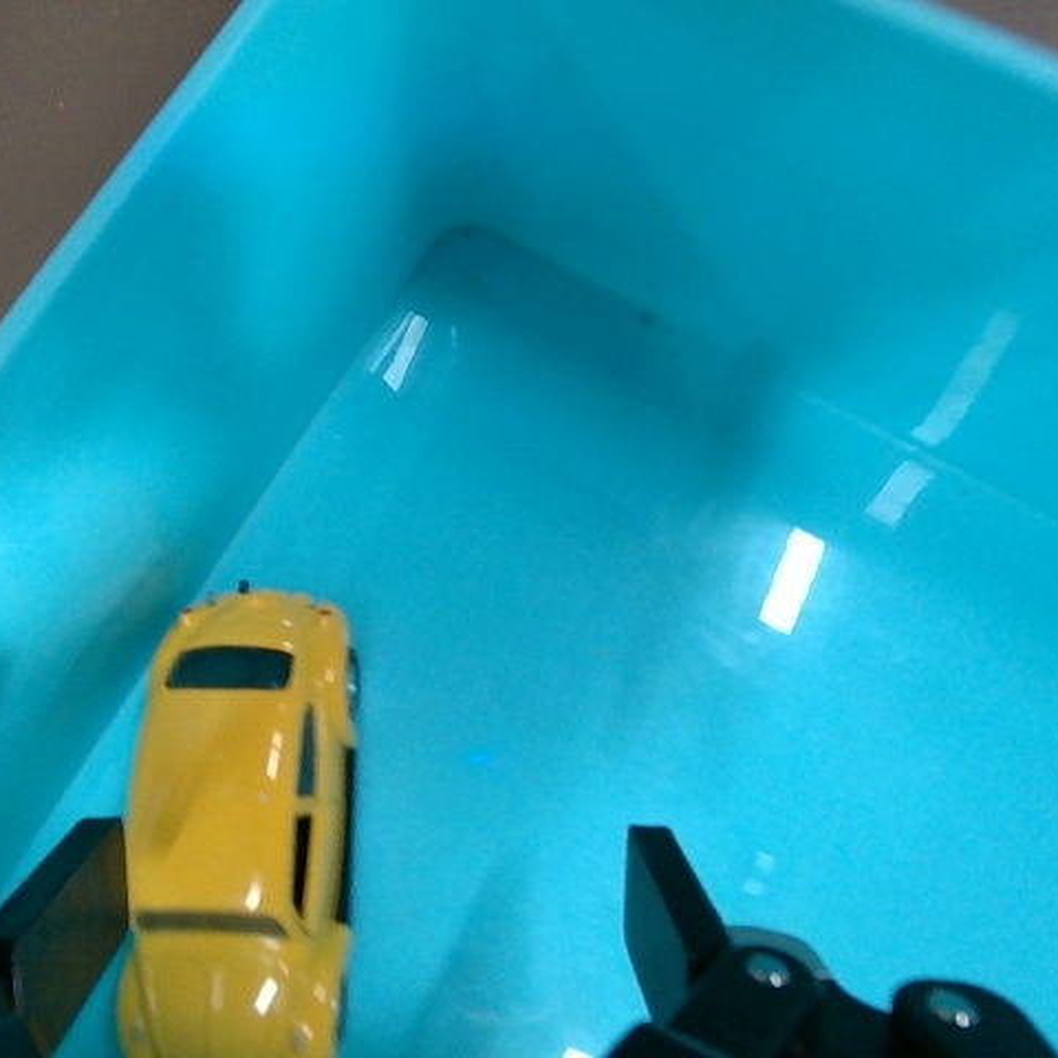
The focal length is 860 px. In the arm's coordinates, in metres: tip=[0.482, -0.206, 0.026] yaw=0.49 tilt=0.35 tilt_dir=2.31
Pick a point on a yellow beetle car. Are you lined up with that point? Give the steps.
Yellow beetle car: at (241, 787)
Going straight down, the gripper lands at: (406, 820)
Error right in the image ≈ -0.028 m
Error up in the image ≈ 0.011 m
Image right, in the arm's axes = (cos(yaw), sin(yaw)) = (cos(0.49), sin(0.49)) = (0.882, 0.471)
Image up, in the arm's axes = (-sin(yaw), cos(yaw)) = (-0.471, 0.882)
Move = error right · image right + error up · image up = -0.028 · (0.882, 0.471) + 0.011 · (-0.471, 0.882) = (-0.030, -0.003) m
Target = tip + move = (0.482, -0.206) + (-0.030, -0.003) = (0.452, -0.209) m
Distance to move = √((-0.030)² + (-0.003)²) = 0.030 m
Lined up (within 0.02 m)? 0.030 ≥ 0.02, so no
